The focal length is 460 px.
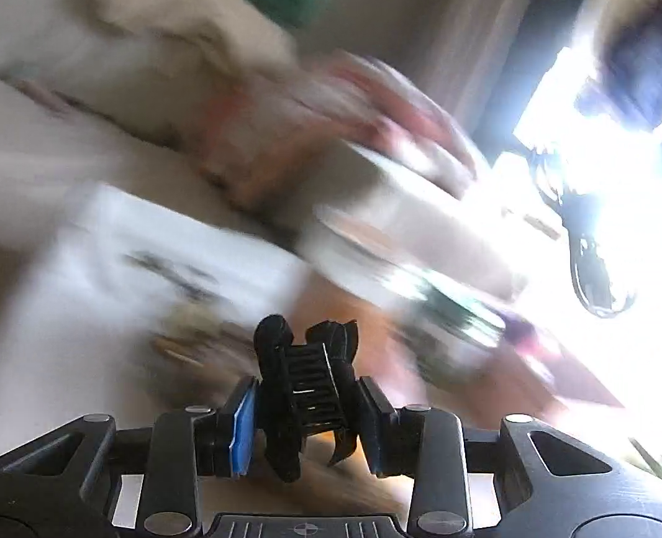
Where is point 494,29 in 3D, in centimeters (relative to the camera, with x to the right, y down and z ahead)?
(38.3, -55.0, 92.0)

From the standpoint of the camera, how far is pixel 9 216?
417 millimetres

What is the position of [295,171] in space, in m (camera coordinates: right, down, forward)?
(-0.059, -0.164, 0.764)

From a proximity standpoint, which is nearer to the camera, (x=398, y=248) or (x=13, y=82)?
(x=398, y=248)

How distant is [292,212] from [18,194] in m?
0.424

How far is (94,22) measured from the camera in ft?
2.669

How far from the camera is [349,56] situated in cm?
79.5

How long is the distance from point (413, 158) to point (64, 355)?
60.2 centimetres

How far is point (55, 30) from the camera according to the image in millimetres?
787

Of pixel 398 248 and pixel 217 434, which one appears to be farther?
pixel 398 248

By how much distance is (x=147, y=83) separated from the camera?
906 millimetres

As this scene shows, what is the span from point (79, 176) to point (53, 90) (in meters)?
0.460

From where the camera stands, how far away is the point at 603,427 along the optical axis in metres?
0.410

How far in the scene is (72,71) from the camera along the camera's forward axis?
2.745 feet

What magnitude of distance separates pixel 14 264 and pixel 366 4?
3.247ft

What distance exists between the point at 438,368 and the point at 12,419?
32.0cm

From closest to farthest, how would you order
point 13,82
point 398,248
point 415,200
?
point 398,248 → point 415,200 → point 13,82

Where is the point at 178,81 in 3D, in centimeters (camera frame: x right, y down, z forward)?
(-33.2, -41.6, 92.8)

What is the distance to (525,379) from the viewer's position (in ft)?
1.226

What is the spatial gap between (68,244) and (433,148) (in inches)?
23.11

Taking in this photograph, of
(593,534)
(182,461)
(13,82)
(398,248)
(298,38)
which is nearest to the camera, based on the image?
(593,534)

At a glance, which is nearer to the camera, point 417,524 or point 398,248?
point 417,524

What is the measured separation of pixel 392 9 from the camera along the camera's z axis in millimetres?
1044
